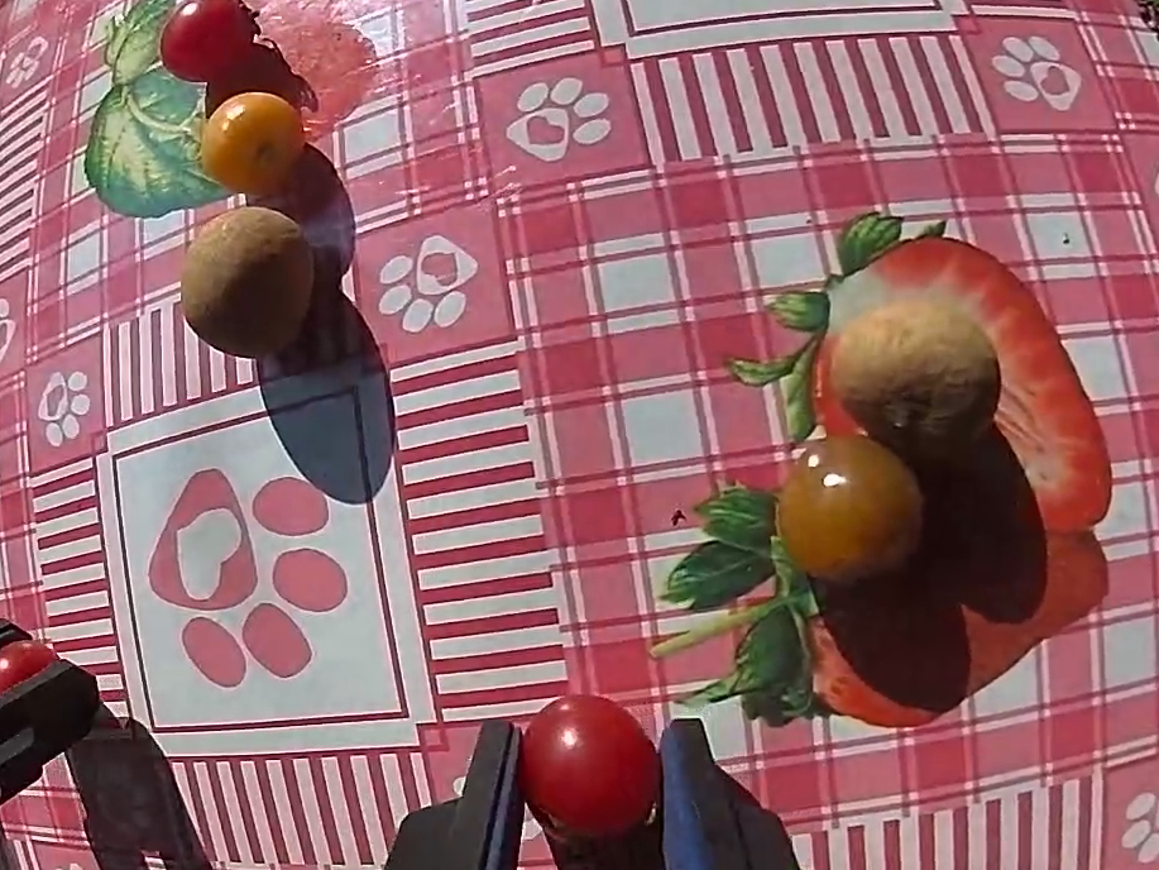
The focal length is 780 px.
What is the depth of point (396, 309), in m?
0.137
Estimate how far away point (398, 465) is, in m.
0.138
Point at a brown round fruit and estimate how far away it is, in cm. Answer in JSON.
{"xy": [250, 267], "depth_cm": 11.9}
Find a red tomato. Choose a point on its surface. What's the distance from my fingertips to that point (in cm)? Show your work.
Where the fingertips would meet: pixel (593, 766), depth: about 12.9 cm
Red tomato: pixel (588, 758), depth: about 11.0 cm
Ahead = object depth - fingertip depth = 11.0 - 12.9 = -1.9 cm
Right of the fingertips: about -0.1 cm
Down from the fingertips: about -0.7 cm
Straight-line distance = sqrt(ahead^2 + right^2 + down^2) = sqrt((-1.9)^2 + (-0.1)^2 + (-0.7)^2) = 2.0 cm
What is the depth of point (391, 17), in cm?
13.6
